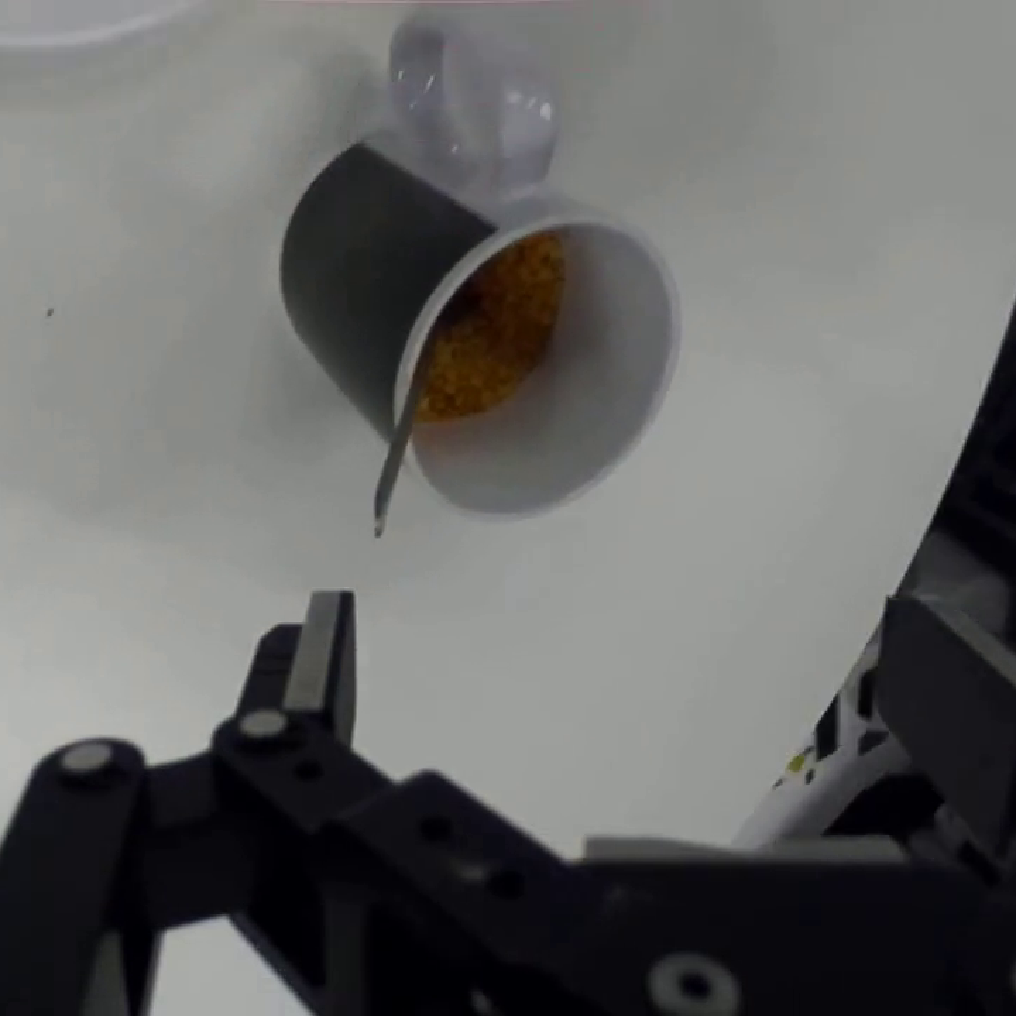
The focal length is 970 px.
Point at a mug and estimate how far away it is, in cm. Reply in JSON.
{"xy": [433, 195], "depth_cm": 25.4}
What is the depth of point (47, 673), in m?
0.359
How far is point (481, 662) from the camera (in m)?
0.464
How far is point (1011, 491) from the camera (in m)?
1.678
